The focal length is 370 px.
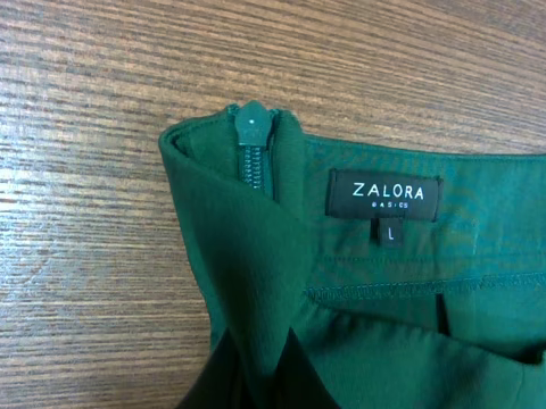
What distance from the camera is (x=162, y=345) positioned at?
0.337ft

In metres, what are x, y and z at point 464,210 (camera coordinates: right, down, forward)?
(0.070, 0.002, 0.136)

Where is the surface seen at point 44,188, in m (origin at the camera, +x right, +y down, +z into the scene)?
(-0.060, -0.004, 0.095)

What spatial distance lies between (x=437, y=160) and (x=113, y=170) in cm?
10.7

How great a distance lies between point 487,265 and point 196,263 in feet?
0.371

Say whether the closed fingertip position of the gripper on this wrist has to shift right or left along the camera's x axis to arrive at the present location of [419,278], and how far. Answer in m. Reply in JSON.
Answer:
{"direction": "right", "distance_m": 0.056}

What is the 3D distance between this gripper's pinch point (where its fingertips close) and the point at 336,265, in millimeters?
38

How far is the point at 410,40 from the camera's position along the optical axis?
0.135m

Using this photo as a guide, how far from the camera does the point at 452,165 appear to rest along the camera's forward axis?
13.3 cm

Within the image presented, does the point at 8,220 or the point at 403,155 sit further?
the point at 403,155

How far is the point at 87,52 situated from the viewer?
0.326ft

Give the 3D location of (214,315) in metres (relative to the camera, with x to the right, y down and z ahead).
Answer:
(-0.017, 0.032, 0.105)

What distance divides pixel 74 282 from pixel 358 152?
9.3 centimetres

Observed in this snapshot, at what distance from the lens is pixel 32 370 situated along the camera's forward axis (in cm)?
9.2

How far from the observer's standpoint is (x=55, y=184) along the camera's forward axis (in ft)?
0.313

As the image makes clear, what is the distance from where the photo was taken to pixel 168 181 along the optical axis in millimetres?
104

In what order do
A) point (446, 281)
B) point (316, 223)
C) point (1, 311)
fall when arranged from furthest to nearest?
point (446, 281), point (316, 223), point (1, 311)

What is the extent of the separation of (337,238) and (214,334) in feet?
0.158

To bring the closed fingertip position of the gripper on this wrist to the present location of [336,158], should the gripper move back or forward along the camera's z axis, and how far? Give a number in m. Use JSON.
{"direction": "forward", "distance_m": 0.023}

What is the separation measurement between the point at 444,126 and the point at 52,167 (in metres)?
0.131

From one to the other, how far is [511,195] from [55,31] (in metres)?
0.163

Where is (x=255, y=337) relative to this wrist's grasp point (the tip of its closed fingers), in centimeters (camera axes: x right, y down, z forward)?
(0.0, -0.5, -1.7)

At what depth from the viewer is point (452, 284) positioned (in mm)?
140

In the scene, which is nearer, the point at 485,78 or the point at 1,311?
the point at 1,311

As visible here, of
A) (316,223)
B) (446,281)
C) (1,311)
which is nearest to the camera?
(1,311)

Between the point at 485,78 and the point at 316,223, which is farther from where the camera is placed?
the point at 485,78

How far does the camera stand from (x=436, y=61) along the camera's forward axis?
0.139 metres
